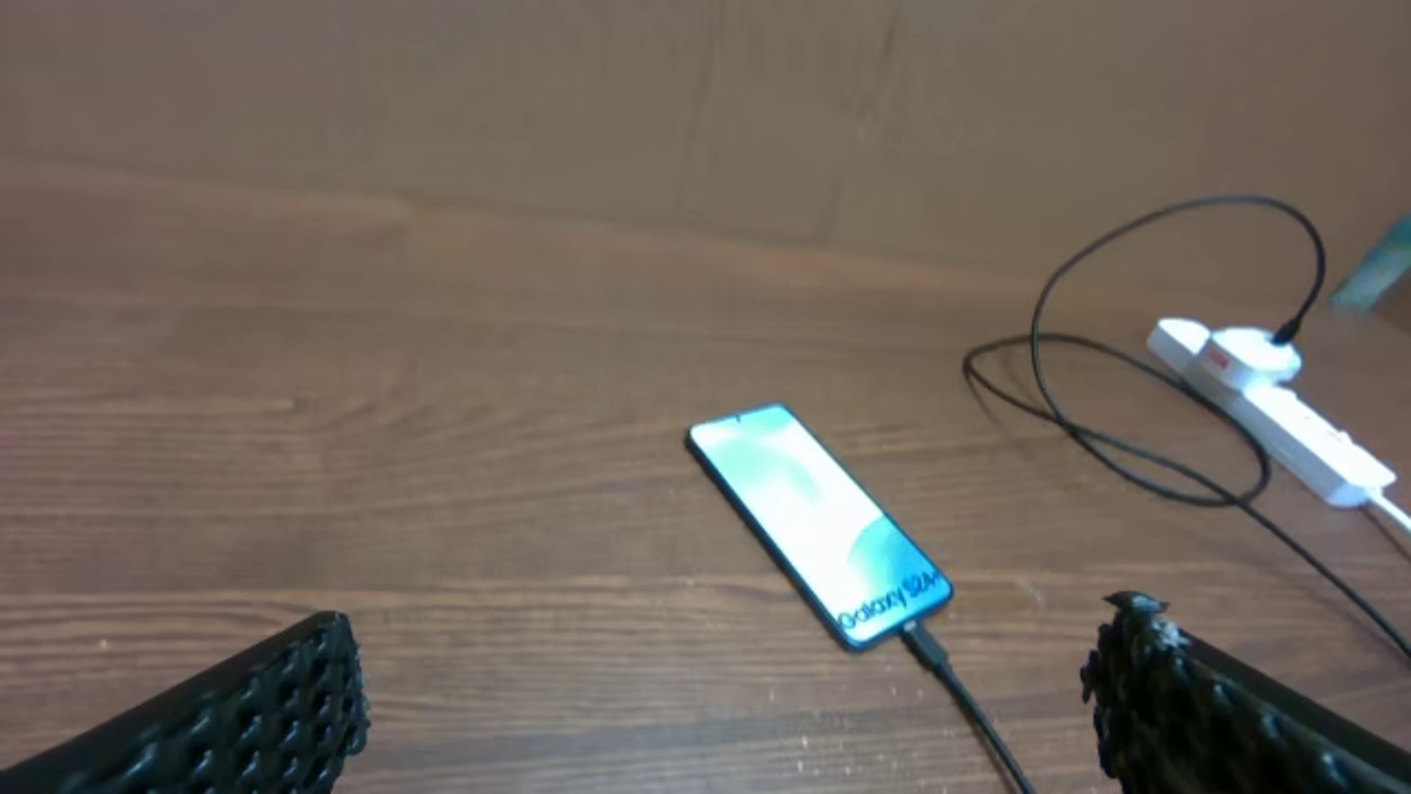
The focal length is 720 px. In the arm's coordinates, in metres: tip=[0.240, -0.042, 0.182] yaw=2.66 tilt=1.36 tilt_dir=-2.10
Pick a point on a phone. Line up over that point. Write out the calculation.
Phone: pixel (821, 528)
Where the gripper would land: below the image
Gap right in the image ≈ 0.107 m
Gap up in the image ≈ 0.203 m
Image right, in the arm's axes = (cos(yaw), sin(yaw)) = (cos(2.66), sin(2.66)) = (-0.886, 0.463)
Image up, in the arm's axes = (-sin(yaw), cos(yaw)) = (-0.463, -0.886)
Move = gap right × image right + gap up × image up = 0.107 × (-0.886, 0.463) + 0.203 × (-0.463, -0.886) = (-0.189, -0.130) m
New position = tip + move = (0.240, -0.042) + (-0.189, -0.130) = (0.051, -0.172) m
Length of the move = √((-0.189)² + (-0.130)²) = 0.229 m
Lined up before moving (within 0.02 m)? 0.229 ≥ 0.02, so no
